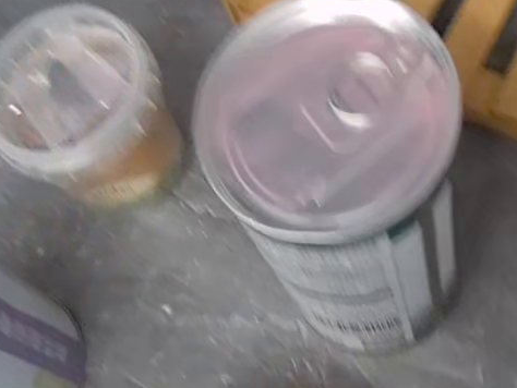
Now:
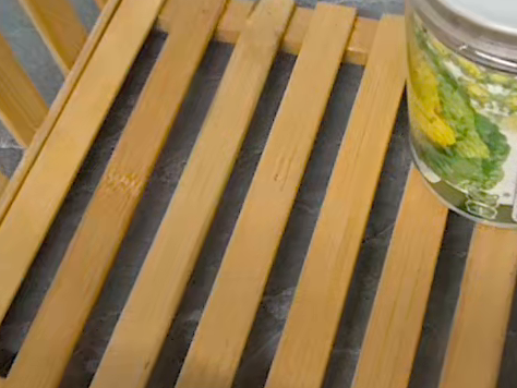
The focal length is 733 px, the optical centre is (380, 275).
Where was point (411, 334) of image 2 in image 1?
out of view
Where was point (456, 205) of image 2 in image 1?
out of view
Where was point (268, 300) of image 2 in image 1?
out of view
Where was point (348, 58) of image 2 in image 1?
out of view
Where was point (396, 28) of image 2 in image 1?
out of view
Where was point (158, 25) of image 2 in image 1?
out of view
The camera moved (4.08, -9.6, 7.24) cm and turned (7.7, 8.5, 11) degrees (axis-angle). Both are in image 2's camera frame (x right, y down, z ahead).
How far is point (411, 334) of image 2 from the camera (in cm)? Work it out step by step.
Same point in image 1: out of view, so can't triangulate
Estimated depth ~ 27.2 cm
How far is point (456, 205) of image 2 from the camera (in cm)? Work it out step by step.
Same point in image 1: out of view, so can't triangulate
Estimated depth ~ 28.5 cm
